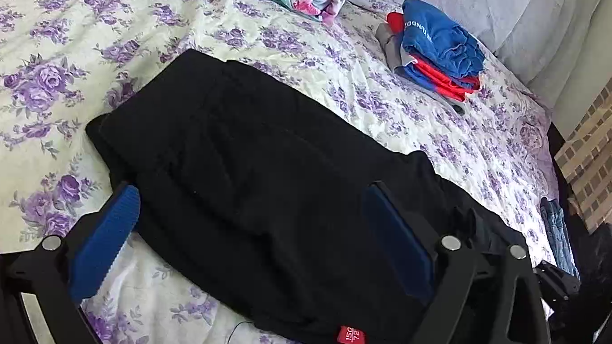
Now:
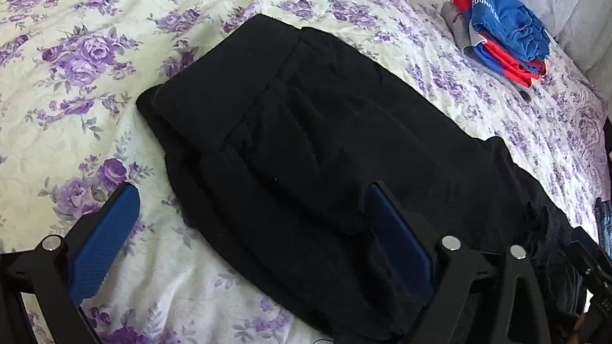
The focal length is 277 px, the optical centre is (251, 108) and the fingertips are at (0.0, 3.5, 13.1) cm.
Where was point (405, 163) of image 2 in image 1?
[312, 178]
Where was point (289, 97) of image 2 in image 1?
[209, 125]
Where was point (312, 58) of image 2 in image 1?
[233, 89]
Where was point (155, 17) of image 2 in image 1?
[101, 47]
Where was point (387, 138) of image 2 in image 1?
[294, 157]
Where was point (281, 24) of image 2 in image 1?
[208, 58]
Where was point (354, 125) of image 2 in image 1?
[265, 148]
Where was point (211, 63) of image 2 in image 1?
[145, 97]
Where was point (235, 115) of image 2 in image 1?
[165, 140]
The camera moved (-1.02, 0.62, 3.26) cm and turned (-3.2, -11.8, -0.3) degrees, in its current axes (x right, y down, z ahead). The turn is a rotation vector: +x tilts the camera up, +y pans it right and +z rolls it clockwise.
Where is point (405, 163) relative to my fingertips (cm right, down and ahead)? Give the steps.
In image 1: (312, 178)
Lens distortion: too large to triangulate
Depth by eye ≈ 13.6 cm
Right of the camera ≈ 8.7 cm
Down from the camera ≈ 3.1 cm
Offset = (right, down, depth) − fingertips = (8.7, 3.1, 13.6) − (0.0, 3.5, 13.1) = (8.7, -0.4, 0.5) cm
Between the fingers? no
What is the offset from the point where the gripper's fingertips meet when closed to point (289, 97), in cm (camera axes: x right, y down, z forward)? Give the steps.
In image 1: (209, 125)
Lens distortion: small
Corrected for the turn = (209, 125) rotated by (3.2, 11.8, 0.3) degrees = (266, 109)
Parallax in x = 266 − 289 = -23 px
Pixels from centre = 266 − 251 = 15 px
Depth = (focal length × move right − pixels from centre × move ahead) / parallax = (277 × (-1.02) − 15 × 3.26) / (-23) = (-282.54 − 48.9) / (-23) = -331.44 / (-23) = 14.4 cm
Right of the camera = (x − centre x) × depth / focal length = (289 − 251) × 14.4 / 277 = 2.0 cm
Down from the camera = (y − centre y) × depth / focal length = (97 − 108) × 14.4 / 277 = -0.6 cm
Offset = (right, down, depth) − fingertips = (2.0, -0.6, 14.4) − (0.0, 3.5, 13.1) = (2.0, -4.1, 1.3) cm
Between the fingers? no
